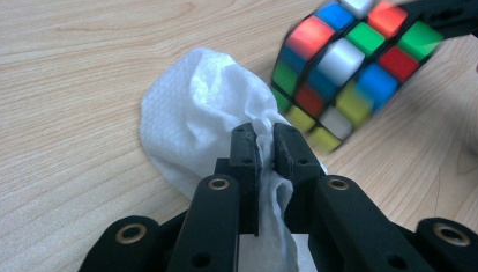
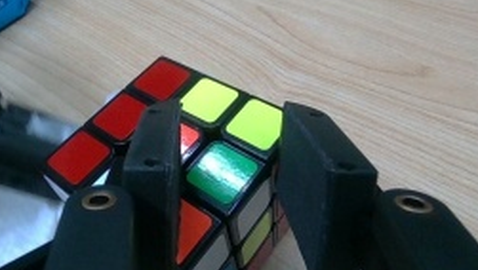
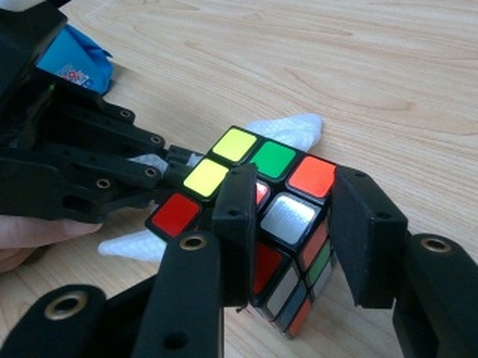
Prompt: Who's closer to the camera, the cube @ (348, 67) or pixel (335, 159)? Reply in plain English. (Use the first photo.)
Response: It's the cube @ (348, 67).

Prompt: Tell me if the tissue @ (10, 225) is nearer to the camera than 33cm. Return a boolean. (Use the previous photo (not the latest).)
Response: true

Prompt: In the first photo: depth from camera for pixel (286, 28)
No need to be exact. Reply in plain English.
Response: It's 22cm away.

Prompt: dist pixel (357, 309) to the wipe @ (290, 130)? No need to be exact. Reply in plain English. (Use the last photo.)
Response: 10cm or so.

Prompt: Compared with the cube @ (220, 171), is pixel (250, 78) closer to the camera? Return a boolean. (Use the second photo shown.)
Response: false

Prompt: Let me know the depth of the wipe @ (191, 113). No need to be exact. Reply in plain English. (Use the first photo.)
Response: That's 10cm.

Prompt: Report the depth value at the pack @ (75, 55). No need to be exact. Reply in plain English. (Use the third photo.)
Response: 26cm or so.

